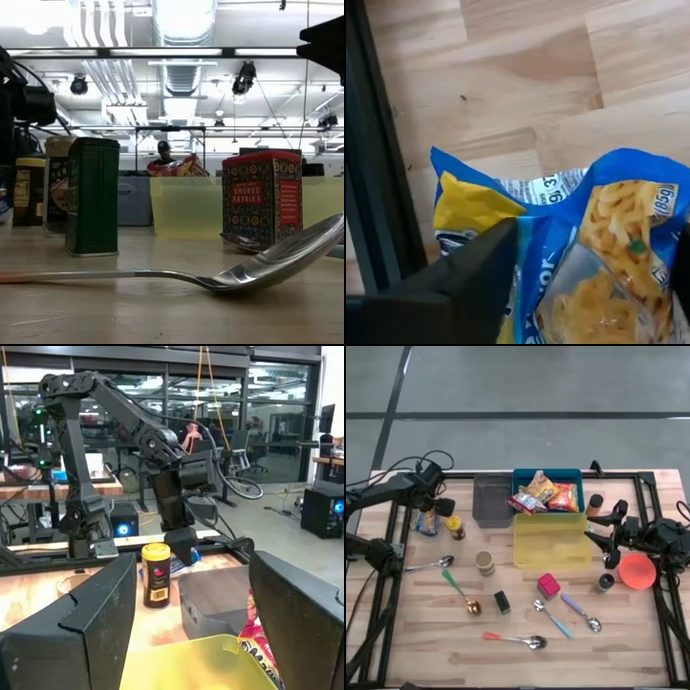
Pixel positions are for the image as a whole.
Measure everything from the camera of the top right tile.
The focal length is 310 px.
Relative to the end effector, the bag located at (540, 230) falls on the left.
